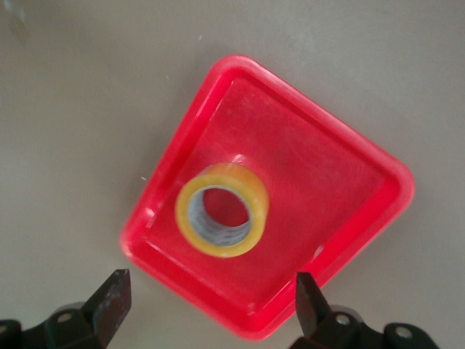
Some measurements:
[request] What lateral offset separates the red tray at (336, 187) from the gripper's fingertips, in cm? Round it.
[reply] 14 cm right
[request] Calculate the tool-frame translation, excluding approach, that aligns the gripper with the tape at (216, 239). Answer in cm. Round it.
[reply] 1 cm left / 5 cm down
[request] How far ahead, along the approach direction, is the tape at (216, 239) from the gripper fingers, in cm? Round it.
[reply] roughly 20 cm
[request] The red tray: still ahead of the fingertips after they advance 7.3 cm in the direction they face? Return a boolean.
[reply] true
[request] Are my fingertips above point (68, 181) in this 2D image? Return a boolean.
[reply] false
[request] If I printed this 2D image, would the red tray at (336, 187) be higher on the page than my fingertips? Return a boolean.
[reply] true
